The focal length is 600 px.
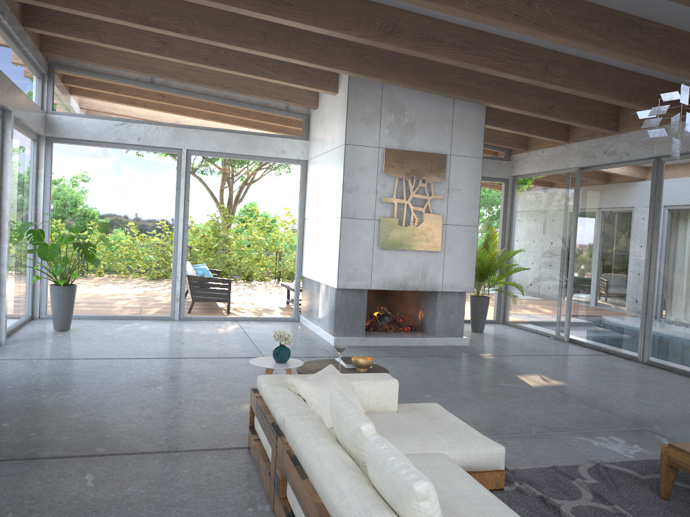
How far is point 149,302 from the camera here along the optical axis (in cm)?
931

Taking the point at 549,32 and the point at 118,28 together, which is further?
the point at 118,28

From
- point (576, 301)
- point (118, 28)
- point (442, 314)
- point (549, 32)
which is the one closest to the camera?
point (549, 32)

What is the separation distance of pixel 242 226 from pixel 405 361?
3.86m

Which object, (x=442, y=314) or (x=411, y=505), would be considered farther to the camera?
(x=442, y=314)

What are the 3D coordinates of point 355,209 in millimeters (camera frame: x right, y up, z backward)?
(139, 659, -7952)

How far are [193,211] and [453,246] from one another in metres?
4.10

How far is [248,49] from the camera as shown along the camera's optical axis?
269 inches

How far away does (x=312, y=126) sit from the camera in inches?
380

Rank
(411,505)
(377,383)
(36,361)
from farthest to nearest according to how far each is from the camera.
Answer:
(36,361) → (377,383) → (411,505)

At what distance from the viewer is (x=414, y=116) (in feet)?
26.7

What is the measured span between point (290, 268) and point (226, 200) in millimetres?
1515

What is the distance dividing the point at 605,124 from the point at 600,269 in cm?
210

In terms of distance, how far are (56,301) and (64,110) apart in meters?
2.93

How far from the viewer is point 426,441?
3.52 meters

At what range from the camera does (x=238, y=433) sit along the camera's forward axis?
437cm

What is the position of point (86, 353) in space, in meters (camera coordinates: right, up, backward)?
(-2.90, -1.06, -6.72)

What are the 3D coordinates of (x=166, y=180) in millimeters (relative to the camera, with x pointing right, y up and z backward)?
(-2769, 1220, -9285)

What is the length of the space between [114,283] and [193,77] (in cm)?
332

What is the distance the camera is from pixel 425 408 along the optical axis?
13.7 ft

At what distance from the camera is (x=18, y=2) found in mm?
6917

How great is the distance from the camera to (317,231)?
904 centimetres

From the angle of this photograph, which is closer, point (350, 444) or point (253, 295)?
point (350, 444)
